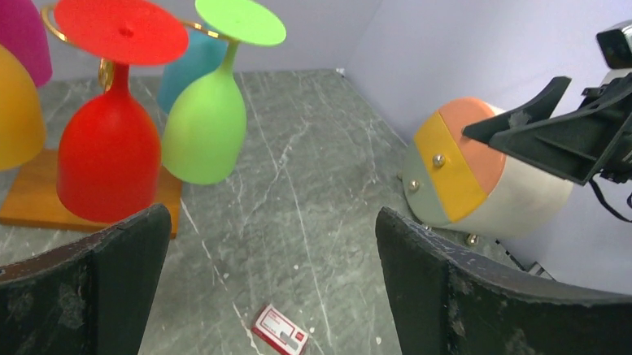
What lateral offset do the fingertips have to make up to be aligned with the red disc at [113, 23]?
(1) left 9.9 centimetres
(2) right 9.9 centimetres

1

how far is the red disc at [113, 23] in front of gripper along the direction its pointing
(1) 4.3 centimetres
(2) 7.1 centimetres
(3) 11.8 centimetres
(4) 19.5 centimetres

3

